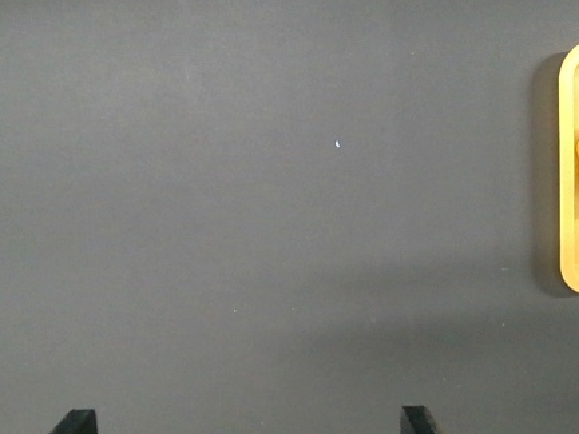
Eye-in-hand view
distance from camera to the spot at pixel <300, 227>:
0.58 m
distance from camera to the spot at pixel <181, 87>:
0.56 m
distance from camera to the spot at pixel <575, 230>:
0.57 m
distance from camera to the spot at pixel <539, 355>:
0.59 m
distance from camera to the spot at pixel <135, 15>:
0.55 m
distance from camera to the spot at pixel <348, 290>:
0.59 m
